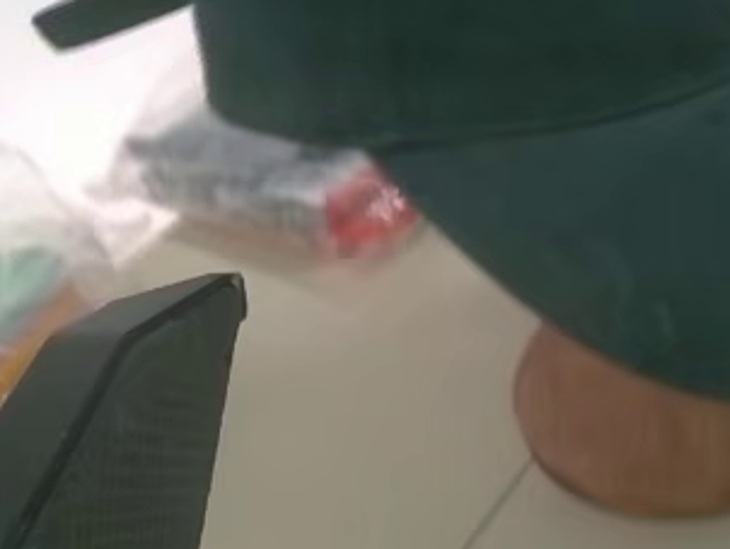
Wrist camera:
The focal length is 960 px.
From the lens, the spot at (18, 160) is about 61.6cm away.
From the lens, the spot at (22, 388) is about 7.6cm away.
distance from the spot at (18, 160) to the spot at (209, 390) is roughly 56.4cm
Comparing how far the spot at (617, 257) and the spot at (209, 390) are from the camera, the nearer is the spot at (209, 390).
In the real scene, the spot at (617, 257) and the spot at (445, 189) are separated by 4.3cm, point to point.
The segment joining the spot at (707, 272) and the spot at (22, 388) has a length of 16.7cm.
